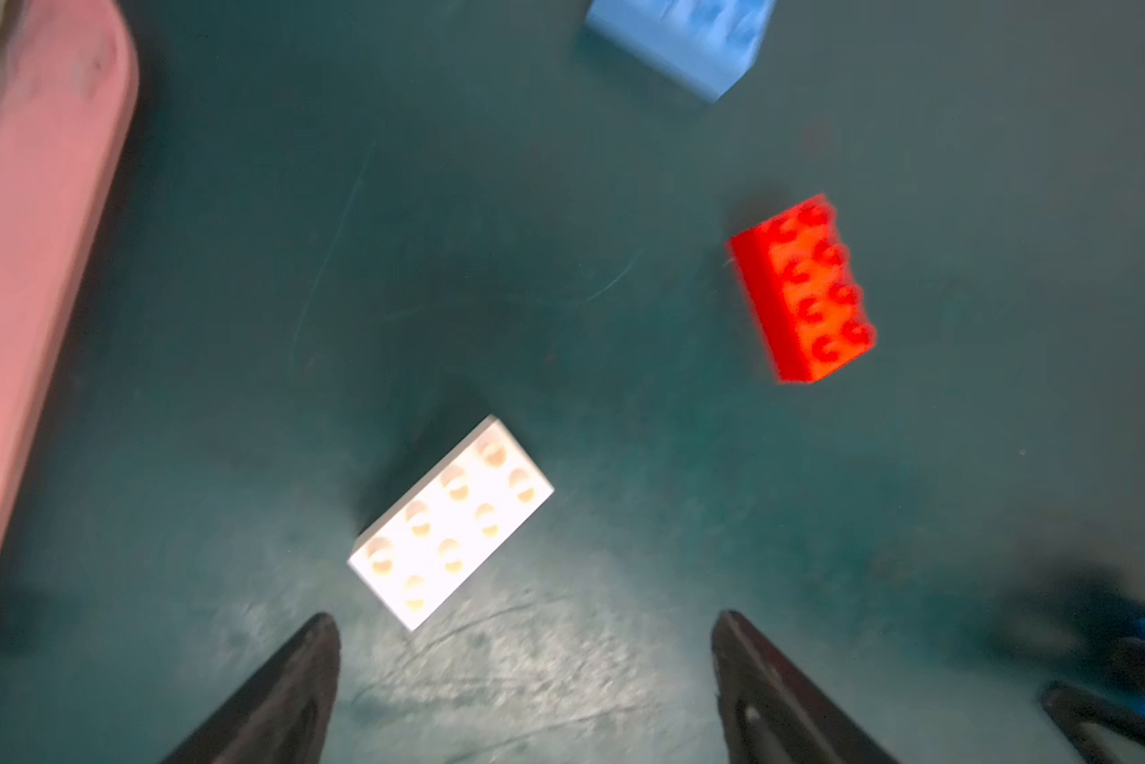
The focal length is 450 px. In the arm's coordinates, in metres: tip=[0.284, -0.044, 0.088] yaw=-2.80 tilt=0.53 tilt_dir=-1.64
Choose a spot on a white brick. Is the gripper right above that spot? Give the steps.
White brick: pixel (452, 520)
Spot straight below the gripper: (486, 557)
Error right in the image: about -0.011 m
Error up in the image: about 0.013 m
Image right, in the arm's axes = (cos(yaw), sin(yaw)) = (cos(-2.80), sin(-2.80)) = (-0.942, -0.335)
Image up, in the arm's axes = (-sin(yaw), cos(yaw)) = (0.335, -0.942)
Move = error right * image right + error up * image up = -0.011 * (-0.942, -0.335) + 0.013 * (0.335, -0.942) = (0.015, -0.009) m
Target = tip + move = (0.284, -0.044) + (0.015, -0.009) = (0.299, -0.053) m
Distance to move = sqrt(0.015^2 + (-0.009)^2) = 0.017 m
Lined up (within 0.02 m)? 0.017 < 0.02, so yes
